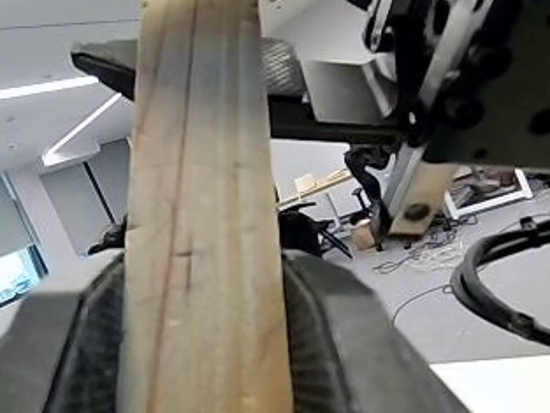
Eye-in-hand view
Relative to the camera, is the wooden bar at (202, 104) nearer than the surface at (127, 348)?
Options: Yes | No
No
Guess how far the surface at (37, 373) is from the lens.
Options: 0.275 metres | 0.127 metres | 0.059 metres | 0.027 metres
0.059 metres
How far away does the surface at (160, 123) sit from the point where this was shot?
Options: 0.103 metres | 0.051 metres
0.103 metres
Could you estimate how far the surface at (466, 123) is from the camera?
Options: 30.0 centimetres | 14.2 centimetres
14.2 centimetres
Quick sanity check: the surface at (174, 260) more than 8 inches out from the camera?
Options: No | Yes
No
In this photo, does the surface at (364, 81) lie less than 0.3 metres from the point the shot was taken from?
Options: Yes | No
Yes
